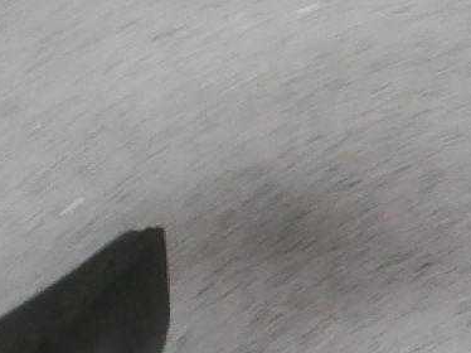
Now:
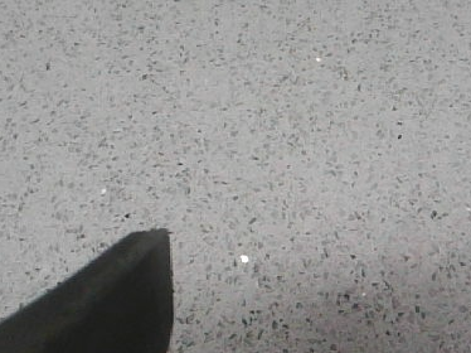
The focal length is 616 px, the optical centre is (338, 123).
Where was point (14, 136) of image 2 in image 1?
out of view
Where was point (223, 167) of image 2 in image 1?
out of view
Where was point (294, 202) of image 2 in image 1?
out of view
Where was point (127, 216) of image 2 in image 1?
out of view
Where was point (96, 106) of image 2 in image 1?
out of view
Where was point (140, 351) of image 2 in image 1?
on the gripper
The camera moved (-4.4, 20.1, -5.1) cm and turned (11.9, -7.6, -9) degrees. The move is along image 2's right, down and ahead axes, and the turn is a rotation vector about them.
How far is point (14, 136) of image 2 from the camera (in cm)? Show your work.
Same point in image 1: out of view, so can't triangulate
Depth by eye ≈ 28.6 cm
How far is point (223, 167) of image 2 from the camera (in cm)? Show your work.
Same point in image 1: out of view, so can't triangulate
Depth by eye ≈ 27.6 cm
